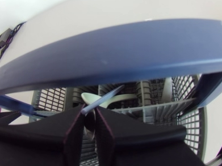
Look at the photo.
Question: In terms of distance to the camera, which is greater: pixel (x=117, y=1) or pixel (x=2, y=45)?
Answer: Pixel (x=2, y=45)

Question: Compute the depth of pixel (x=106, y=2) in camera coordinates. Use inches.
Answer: 15.3 inches

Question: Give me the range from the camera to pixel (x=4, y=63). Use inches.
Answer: 21.8 inches

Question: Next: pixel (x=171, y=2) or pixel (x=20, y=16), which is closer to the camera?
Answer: Pixel (x=171, y=2)

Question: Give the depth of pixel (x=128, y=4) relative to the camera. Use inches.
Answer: 13.6 inches

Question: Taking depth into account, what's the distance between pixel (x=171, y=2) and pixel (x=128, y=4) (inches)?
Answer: 5.4 inches

